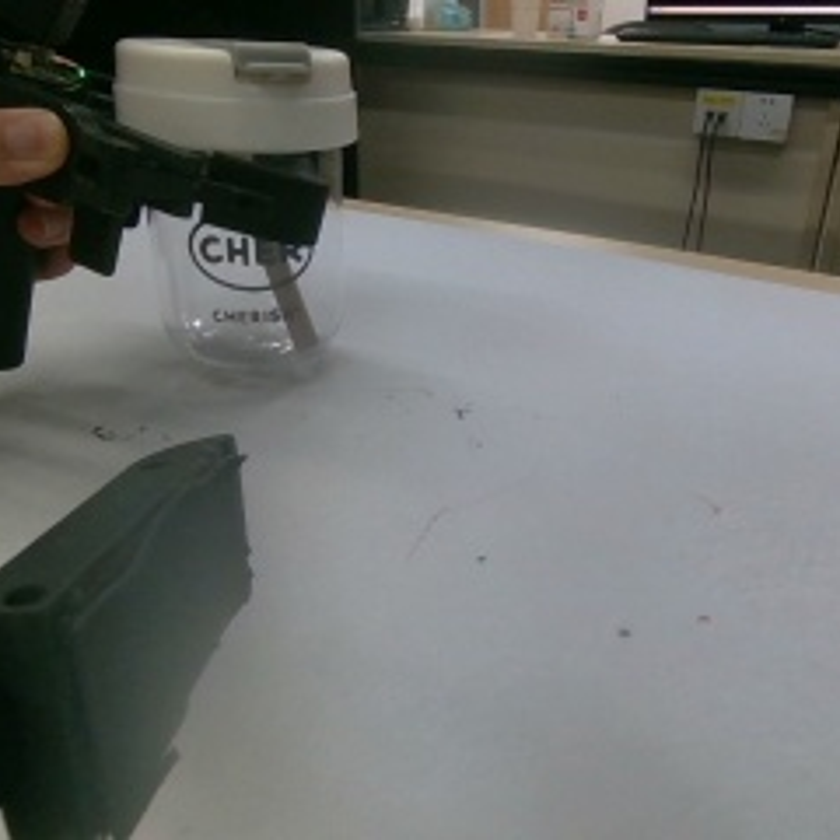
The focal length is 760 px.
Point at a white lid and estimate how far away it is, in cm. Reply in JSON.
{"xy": [246, 96], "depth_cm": 24.4}
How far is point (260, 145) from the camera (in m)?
0.249
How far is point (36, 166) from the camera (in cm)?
21.7
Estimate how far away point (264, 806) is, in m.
0.151
